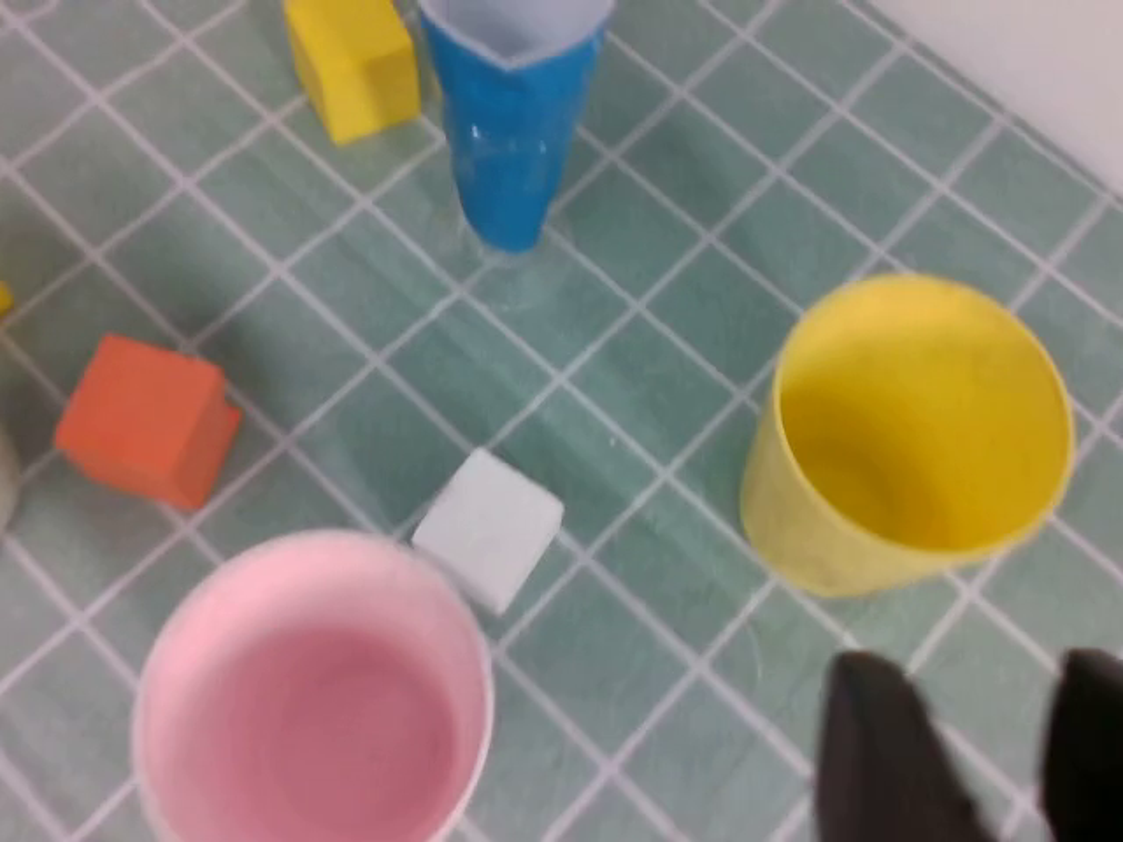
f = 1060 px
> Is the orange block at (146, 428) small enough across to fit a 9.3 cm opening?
Yes.
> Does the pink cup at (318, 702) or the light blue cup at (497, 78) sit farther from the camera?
pink cup
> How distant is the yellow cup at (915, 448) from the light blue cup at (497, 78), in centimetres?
17.9
